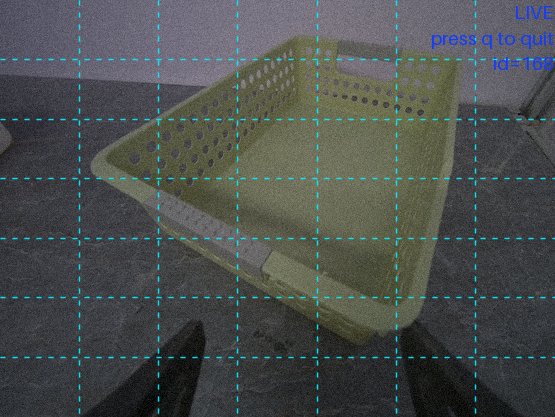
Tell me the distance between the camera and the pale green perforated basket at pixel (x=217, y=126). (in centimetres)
Somewhere near 24.0 centimeters.
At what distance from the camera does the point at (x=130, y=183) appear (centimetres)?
Approximately 14.8 centimeters.
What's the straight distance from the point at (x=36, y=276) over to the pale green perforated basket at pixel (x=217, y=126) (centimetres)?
19.2 centimeters
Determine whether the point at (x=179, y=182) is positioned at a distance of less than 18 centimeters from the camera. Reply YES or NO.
NO
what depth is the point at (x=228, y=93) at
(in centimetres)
Looks like 24.0 centimeters.
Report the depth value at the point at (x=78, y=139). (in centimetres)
The camera is 35.1 centimeters from the point at (x=78, y=139).
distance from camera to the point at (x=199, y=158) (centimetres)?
Around 23.5 centimeters.
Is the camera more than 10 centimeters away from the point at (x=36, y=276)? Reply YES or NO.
YES
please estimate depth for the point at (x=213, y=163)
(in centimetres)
The depth is 25.3 centimeters.
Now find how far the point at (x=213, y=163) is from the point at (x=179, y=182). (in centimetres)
4.2 centimeters or so.
